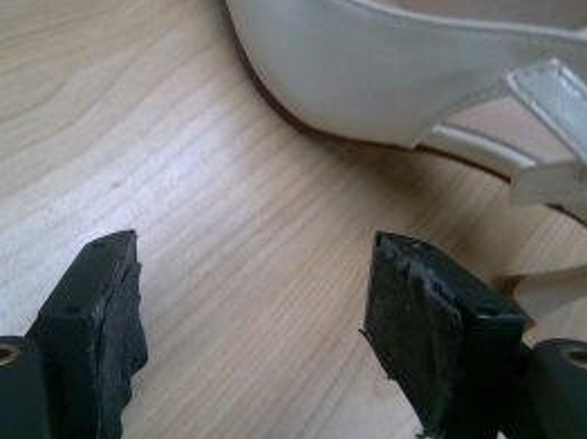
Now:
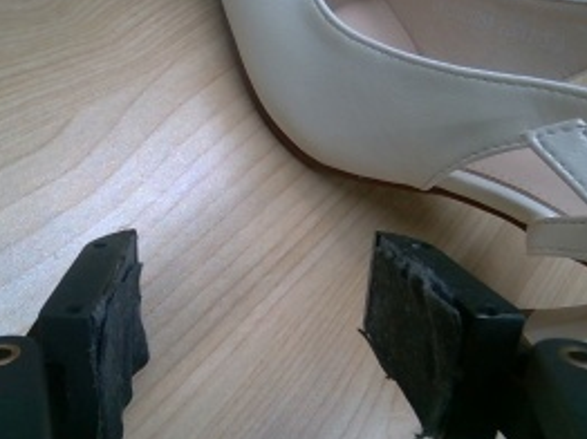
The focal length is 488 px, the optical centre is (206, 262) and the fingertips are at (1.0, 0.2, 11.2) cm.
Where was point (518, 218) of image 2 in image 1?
[503, 172]
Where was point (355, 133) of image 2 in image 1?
[341, 92]
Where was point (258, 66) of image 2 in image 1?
[250, 32]
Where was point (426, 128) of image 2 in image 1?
[410, 82]
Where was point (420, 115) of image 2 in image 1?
[404, 69]
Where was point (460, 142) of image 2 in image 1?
[442, 94]
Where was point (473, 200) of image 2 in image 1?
[460, 157]
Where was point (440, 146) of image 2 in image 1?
[423, 100]
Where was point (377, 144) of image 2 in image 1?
[363, 103]
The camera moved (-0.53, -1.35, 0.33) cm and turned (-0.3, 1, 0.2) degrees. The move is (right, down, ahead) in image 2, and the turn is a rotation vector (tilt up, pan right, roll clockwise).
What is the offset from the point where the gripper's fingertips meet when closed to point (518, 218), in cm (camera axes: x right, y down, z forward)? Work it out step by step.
In image 1: (503, 172)
Lens distortion: small
Corrected for the turn = (503, 172) rotated by (0.3, -1, -0.2) degrees = (491, 169)
Shift in y = 169 - 218 = -49 px
Pixels from centre = 169 - 262 = -93 px
Depth = (focal length * move down - pixels from centre * move ahead) / shift = (488 * (-1.35) - (-93) * 0.33) / (-49) = (-658.8 - (-30.69)) / (-49) = -628.11 / (-49) = 12.8 cm
Right of the camera = (x - centre x) * depth / focal length = (518 - 206) * 12.8 / 488 = 8.2 cm
Down from the camera = (y - centre y) * depth / focal length = (218 - 262) * 12.8 / 488 = -1.2 cm
From the fingertips = (right, down, depth) - fingertips = (8.2, -1.2, 12.8) - (1.0, 0.2, 11.2) = (7.2, -1.4, 1.6) cm
Between the fingers? no
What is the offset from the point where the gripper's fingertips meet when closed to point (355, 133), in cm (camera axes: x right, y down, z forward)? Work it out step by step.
In image 1: (341, 92)
Lens distortion: small
Corrected for the turn = (341, 92) rotated by (0.3, -1, -0.2) degrees = (332, 89)
Shift in y = 89 - 133 = -44 px
Pixels from centre = 89 - 262 = -173 px
Depth = (focal length * move down - pixels from centre * move ahead) / shift = (488 * (-1.35) - (-173) * 0.33) / (-44) = (-658.8 - (-57.09)) / (-44) = -601.71 / (-44) = 13.7 cm
Right of the camera = (x - centre x) * depth / focal length = (355 - 206) * 13.7 / 488 = 4.2 cm
Down from the camera = (y - centre y) * depth / focal length = (133 - 262) * 13.7 / 488 = -3.6 cm
From the fingertips = (right, down, depth) - fingertips = (4.2, -3.6, 13.7) - (1.0, 0.2, 11.2) = (3.2, -3.8, 2.5) cm
Between the fingers? no
